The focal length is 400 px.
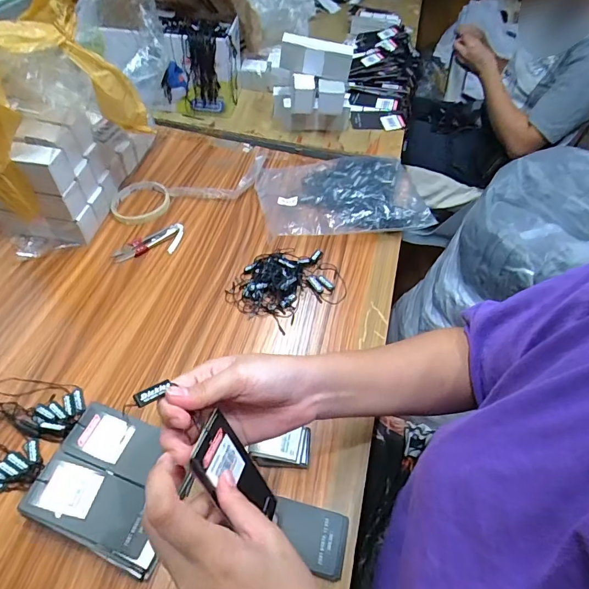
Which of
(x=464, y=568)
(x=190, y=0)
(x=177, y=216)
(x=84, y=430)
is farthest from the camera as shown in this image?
(x=190, y=0)

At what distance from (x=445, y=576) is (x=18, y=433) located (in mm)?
400

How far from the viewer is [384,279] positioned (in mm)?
569

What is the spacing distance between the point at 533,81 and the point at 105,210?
101.5 cm

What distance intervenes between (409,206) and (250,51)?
52.6cm

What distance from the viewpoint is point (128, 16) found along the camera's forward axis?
0.540 meters

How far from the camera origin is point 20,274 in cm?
52.8

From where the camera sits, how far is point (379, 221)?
577 millimetres

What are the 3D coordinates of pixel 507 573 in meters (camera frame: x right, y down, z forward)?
(0.119, 0.156, 0.223)

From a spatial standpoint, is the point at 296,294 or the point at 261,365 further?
the point at 296,294

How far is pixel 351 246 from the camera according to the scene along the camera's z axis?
600mm

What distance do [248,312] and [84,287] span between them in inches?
8.71

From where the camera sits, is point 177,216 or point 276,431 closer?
point 276,431

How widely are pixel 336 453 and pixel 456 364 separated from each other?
0.152 metres

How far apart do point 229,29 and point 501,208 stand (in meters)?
0.625

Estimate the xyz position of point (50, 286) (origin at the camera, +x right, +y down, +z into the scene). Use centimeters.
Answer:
(-31.9, -1.0, 52.2)

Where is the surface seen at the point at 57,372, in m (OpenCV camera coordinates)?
(-0.265, 0.087, 0.447)

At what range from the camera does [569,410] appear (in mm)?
224

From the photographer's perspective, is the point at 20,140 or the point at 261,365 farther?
the point at 20,140

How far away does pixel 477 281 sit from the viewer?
79.8 centimetres

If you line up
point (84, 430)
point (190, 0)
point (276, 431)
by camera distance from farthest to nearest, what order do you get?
point (190, 0)
point (84, 430)
point (276, 431)

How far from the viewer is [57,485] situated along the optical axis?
34.8cm

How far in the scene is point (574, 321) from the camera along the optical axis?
0.254 meters
